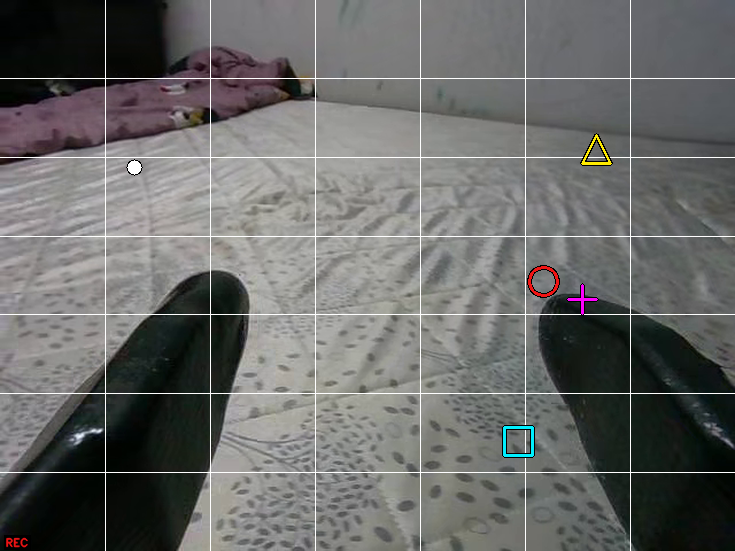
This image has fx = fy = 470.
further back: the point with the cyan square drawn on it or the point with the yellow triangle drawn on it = the point with the yellow triangle drawn on it
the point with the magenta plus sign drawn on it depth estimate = 9.5 cm
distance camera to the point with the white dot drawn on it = 73.1 cm
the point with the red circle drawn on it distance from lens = 45.4 cm
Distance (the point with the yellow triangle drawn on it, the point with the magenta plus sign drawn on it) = 107.8 cm
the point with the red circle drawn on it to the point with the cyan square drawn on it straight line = 22.2 cm
